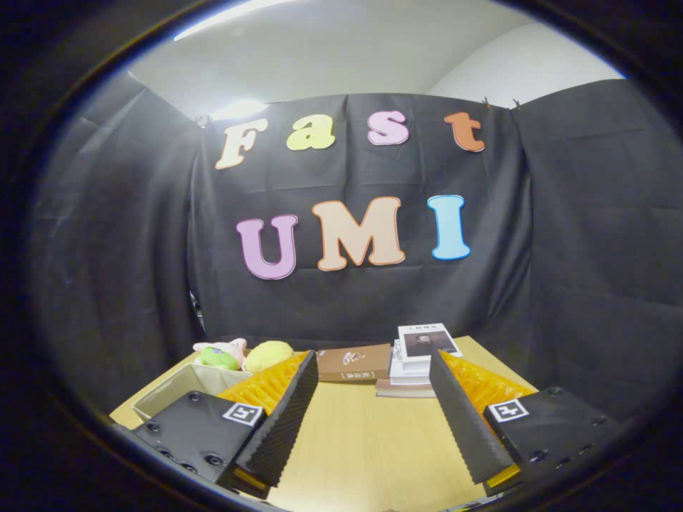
the spot at column 350, row 184 distance from viewpoint ... 0.984 m
sensor-to-spot at column 432, row 313 distance ... 0.912 m
depth at the spot at column 405, row 313 ... 0.954 m
farther-by the spot at column 326, row 192 vs the spot at column 472, row 281 ... 0.130 m
